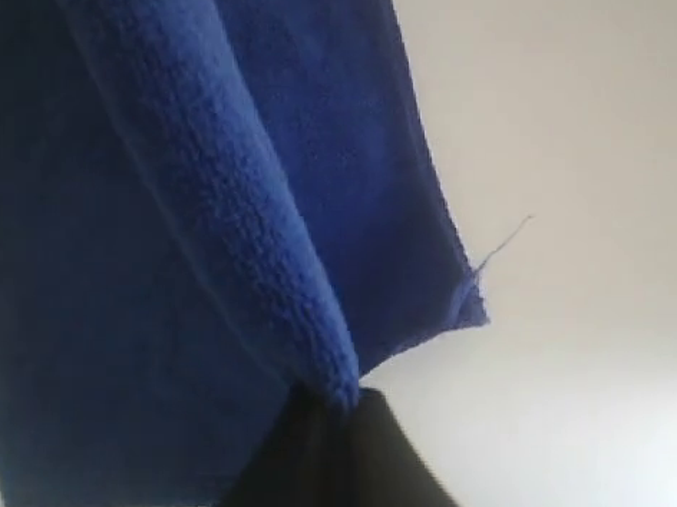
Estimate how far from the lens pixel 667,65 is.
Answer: 411 millimeters
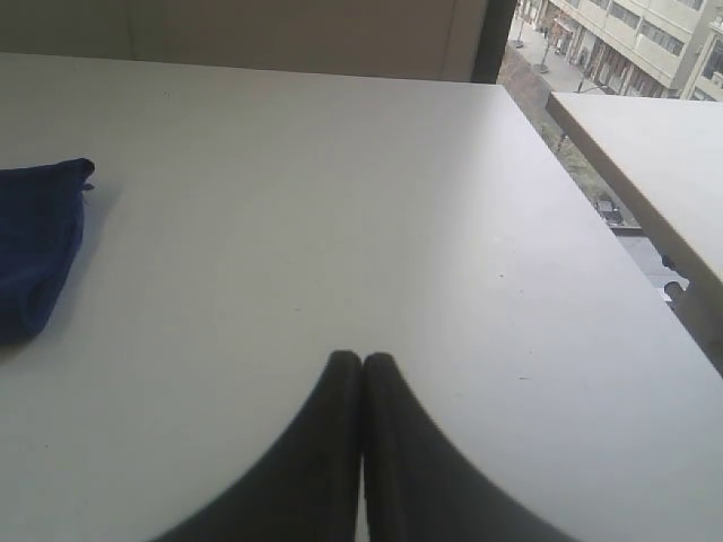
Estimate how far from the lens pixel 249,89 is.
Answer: 624 millimeters
